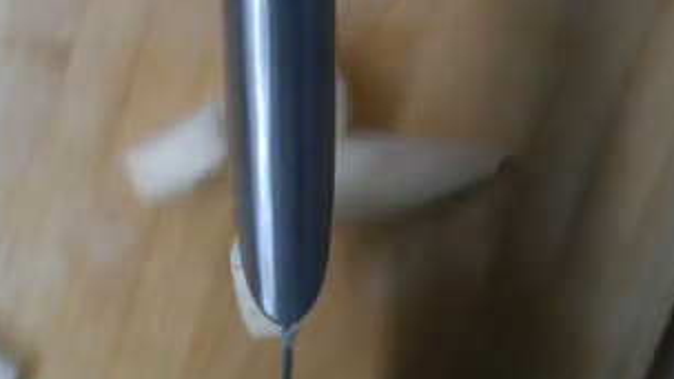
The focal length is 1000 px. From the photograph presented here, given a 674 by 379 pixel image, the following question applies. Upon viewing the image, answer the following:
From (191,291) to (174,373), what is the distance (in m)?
0.027

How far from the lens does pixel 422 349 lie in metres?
0.313

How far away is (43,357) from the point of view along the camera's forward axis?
0.310 meters

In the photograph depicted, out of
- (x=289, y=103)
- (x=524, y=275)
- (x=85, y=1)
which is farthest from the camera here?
(x=524, y=275)

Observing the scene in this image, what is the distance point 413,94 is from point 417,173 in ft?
0.078

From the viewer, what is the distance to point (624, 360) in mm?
315

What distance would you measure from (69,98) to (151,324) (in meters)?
0.073

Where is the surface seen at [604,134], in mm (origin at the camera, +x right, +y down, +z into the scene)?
(79, -16, 297)

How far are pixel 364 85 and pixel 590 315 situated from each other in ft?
0.325

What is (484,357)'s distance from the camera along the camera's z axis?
0.314 metres

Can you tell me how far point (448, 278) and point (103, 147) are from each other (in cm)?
11.2

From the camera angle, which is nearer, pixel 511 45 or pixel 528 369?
pixel 511 45

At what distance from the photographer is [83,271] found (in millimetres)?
304

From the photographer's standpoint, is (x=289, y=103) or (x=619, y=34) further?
(x=619, y=34)

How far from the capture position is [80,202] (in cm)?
30.0

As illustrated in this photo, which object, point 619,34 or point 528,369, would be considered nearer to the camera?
point 619,34

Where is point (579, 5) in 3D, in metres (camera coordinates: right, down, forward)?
(0.070, -0.053, 0.288)

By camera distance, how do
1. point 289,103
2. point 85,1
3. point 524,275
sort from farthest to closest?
point 524,275 > point 85,1 > point 289,103

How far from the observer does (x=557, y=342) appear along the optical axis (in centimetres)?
31.3

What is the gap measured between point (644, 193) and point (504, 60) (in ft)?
0.191

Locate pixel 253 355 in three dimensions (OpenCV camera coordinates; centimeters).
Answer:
(-2.6, 5.1, 31.0)

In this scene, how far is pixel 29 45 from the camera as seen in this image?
289mm

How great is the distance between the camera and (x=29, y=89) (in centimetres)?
29.2
